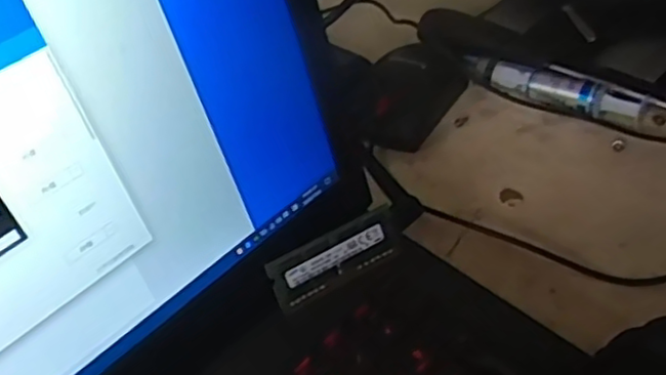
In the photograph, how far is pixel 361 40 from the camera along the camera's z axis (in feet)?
1.779

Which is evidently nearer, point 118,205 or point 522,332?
point 118,205

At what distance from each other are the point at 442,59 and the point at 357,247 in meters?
0.181

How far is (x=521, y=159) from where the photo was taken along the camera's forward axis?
41.7 cm

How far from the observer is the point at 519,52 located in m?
0.461

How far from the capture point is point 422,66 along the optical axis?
1.469 ft

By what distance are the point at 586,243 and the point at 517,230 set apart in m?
0.039

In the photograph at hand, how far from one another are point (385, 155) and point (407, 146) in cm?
1.5

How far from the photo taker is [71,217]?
0.798 feet

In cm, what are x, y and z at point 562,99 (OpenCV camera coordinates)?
(14.6, -5.6, 43.5)

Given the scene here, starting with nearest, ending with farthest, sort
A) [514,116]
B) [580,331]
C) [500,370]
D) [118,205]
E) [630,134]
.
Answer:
[118,205] < [500,370] < [580,331] < [630,134] < [514,116]

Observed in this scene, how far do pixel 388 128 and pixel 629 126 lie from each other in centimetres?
14.6

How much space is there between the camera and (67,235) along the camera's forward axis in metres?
0.244

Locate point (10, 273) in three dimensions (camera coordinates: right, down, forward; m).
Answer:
(-0.110, 0.029, 0.234)

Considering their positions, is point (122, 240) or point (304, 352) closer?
point (122, 240)

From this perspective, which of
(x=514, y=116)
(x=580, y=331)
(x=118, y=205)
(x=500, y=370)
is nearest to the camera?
(x=118, y=205)

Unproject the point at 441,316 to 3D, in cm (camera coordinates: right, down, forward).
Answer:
(5.0, 6.0, 31.6)

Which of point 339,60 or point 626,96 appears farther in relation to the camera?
point 339,60

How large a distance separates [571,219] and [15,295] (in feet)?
0.935

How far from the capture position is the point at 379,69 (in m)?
0.462

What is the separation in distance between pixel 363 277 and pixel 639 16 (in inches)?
10.94

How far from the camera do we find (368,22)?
53.3cm

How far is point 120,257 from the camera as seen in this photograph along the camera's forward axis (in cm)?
26.2
